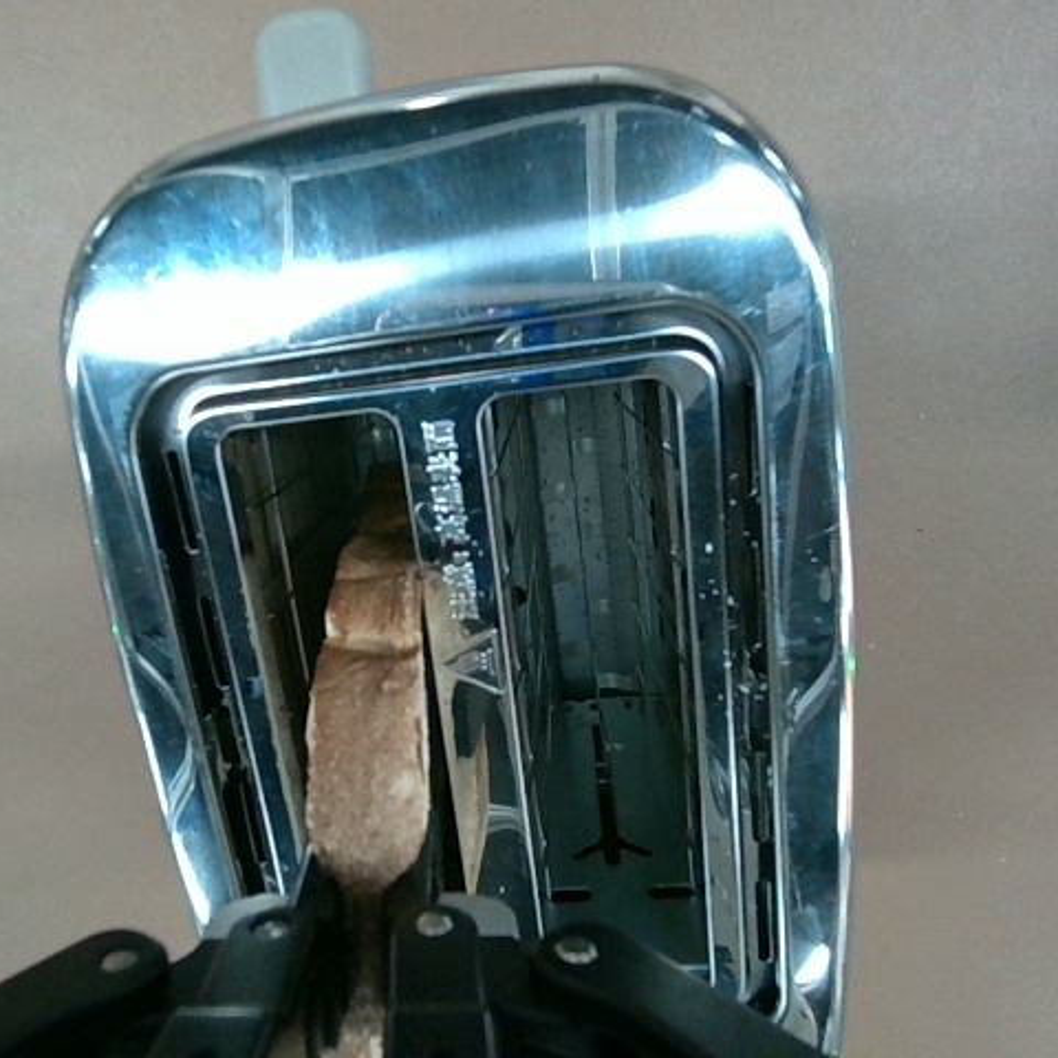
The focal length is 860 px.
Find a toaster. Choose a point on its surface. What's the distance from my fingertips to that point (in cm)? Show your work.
Where the fingertips would meet: pixel (376, 861), depth ≈ 16.4 cm
Toaster: pixel (527, 303), depth ≈ 15.2 cm
Forward = object depth - fingertip depth = 15.2 - 16.4 = -1.2 cm
Right of the fingertips ≈ 2.8 cm
Down from the fingertips ≈ -10.4 cm
Distance = √(forward² + right² + down²) = √((-1.2)² + 2.8² + (-10.4)²) = 10.8 cm
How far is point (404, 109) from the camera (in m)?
0.150
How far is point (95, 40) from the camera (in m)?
0.321
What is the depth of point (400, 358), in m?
0.158
